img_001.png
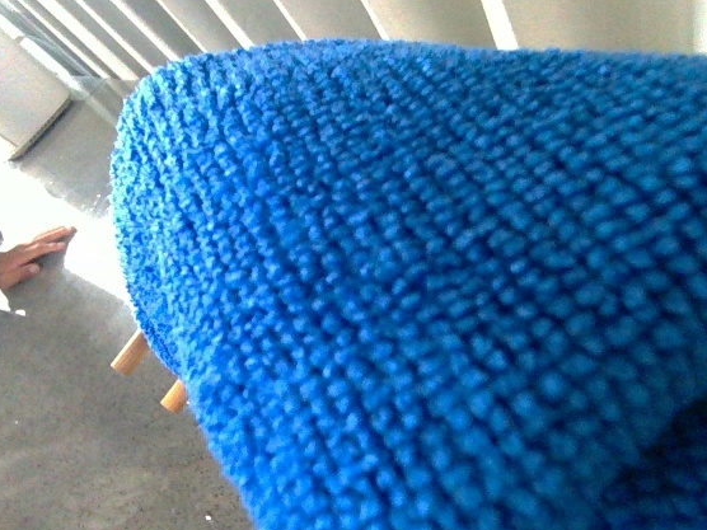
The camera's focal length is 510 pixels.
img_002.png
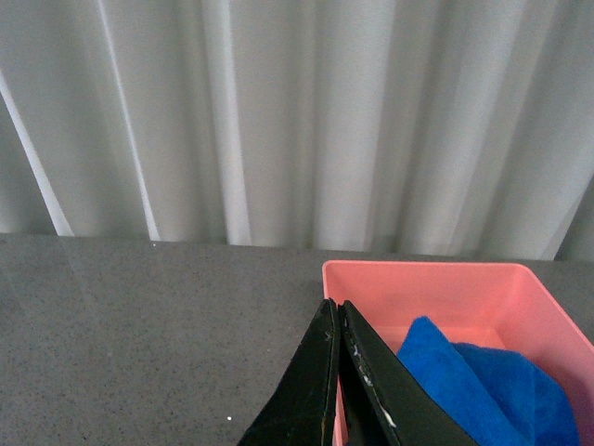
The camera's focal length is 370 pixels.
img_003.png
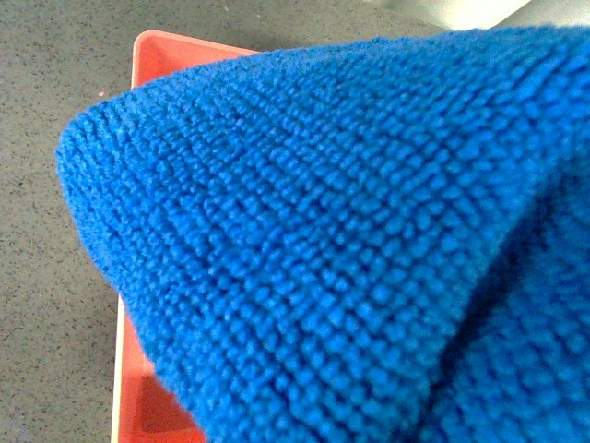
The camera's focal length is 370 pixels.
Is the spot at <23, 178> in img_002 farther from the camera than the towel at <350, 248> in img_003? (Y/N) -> Y
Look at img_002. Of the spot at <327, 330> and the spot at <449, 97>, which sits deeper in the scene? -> spot at <449, 97>
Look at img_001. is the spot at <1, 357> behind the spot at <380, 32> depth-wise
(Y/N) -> Y
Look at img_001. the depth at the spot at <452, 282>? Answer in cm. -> 6.0
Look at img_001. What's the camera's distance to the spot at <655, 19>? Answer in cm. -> 39.1
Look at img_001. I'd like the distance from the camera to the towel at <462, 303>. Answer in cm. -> 5.8
